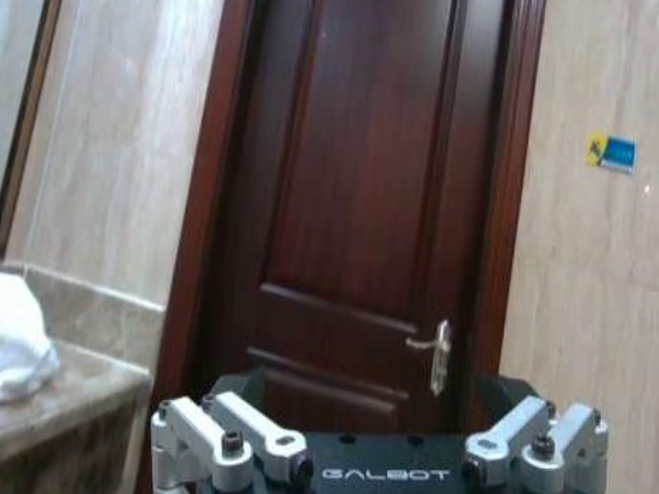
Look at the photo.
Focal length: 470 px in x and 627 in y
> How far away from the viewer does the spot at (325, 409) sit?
Around 1235 mm.
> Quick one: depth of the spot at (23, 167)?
Around 1098 mm.
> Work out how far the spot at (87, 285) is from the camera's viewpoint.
Around 1177 mm.
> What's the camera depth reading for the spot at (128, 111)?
Around 1220 mm.
